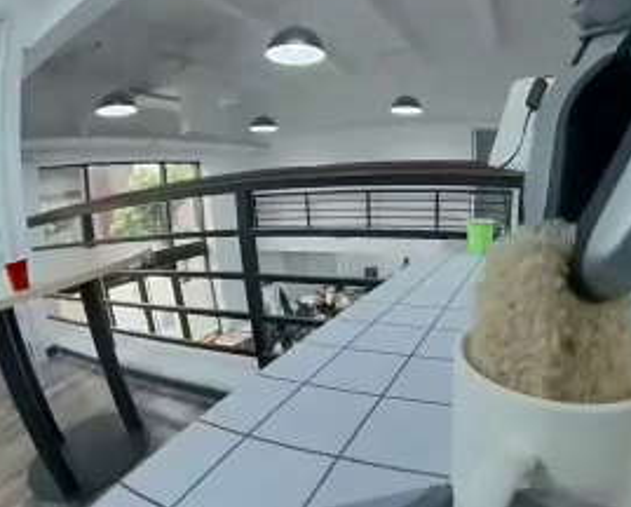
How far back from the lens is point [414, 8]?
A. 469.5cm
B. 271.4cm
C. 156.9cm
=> A.
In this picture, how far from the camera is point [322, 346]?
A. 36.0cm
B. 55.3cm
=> A.
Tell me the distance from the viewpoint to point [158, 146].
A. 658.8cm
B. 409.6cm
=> A.
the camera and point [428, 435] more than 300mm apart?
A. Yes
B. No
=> B.
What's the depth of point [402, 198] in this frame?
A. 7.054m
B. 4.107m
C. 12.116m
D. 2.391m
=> A.
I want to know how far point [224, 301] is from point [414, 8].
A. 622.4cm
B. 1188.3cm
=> A.
